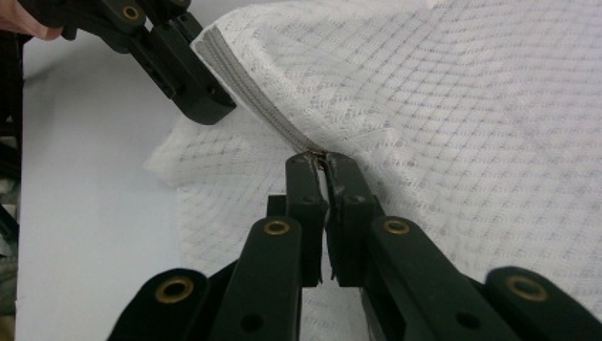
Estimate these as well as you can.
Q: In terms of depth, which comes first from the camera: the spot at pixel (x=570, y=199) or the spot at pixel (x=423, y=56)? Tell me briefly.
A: The spot at pixel (x=570, y=199), it seems.
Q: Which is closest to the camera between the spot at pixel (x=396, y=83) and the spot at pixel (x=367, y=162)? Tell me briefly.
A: Should be the spot at pixel (x=367, y=162).
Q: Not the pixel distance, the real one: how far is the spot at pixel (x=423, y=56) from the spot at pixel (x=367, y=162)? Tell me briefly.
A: It comes to 8.3 centimeters.
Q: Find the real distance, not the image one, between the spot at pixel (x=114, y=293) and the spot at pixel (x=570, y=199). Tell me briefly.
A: They're about 20.2 centimeters apart.
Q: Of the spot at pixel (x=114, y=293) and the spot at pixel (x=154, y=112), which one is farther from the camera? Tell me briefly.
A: That would be the spot at pixel (x=154, y=112).
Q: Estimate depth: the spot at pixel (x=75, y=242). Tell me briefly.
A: Close to 17.2 centimeters.
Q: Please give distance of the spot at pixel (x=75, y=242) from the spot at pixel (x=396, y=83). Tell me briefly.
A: Looks like 19.2 centimeters.
